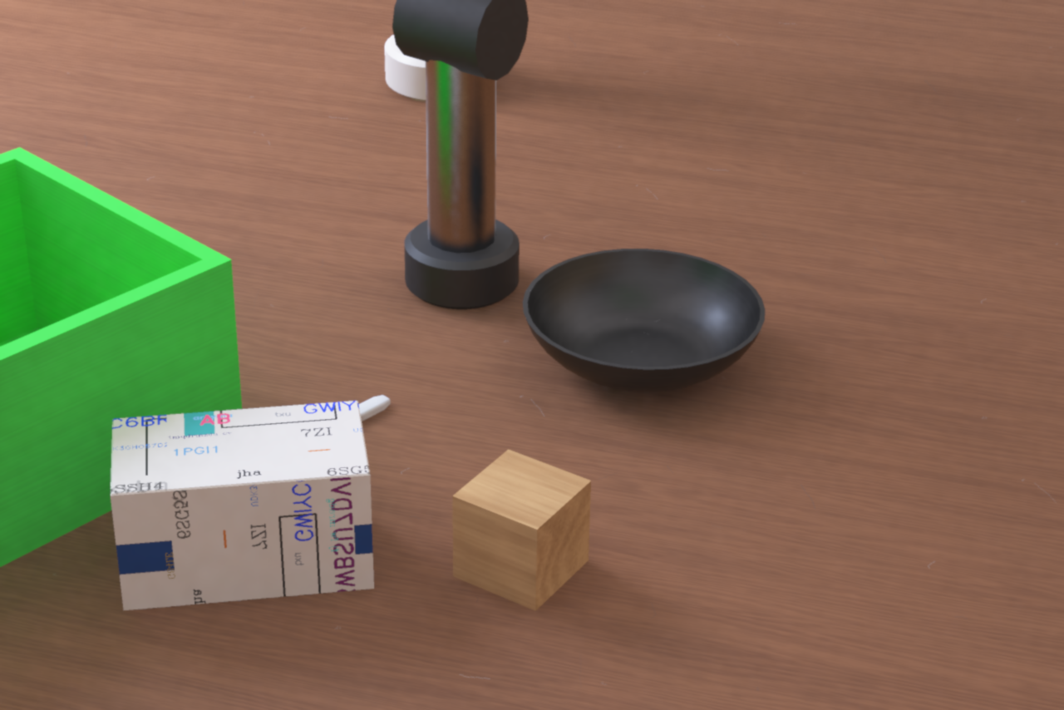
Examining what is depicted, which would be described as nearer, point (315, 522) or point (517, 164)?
point (315, 522)

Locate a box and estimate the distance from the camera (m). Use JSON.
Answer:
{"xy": [241, 505], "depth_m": 1.013}

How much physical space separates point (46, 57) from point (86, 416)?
25.70 inches

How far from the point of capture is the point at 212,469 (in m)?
1.017

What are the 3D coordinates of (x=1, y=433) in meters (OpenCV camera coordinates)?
(-0.270, 0.040, 1.032)

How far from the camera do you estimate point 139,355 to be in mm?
1082

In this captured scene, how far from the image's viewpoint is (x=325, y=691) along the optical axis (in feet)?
3.231

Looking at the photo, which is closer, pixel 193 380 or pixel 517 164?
pixel 193 380

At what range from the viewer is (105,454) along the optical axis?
1091 millimetres

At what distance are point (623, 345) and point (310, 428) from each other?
275 millimetres

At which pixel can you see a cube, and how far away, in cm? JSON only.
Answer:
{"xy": [521, 529], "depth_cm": 101.9}

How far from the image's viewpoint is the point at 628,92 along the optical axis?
1598mm

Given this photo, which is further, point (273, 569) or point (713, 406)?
point (713, 406)

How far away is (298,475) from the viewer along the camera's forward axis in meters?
1.014

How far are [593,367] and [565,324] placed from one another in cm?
9.0

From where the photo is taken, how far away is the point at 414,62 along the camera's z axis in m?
1.561

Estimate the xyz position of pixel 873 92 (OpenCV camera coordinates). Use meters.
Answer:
(0.270, -0.208, 1.605)

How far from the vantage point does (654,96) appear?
1592 millimetres

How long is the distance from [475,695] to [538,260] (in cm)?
44.2
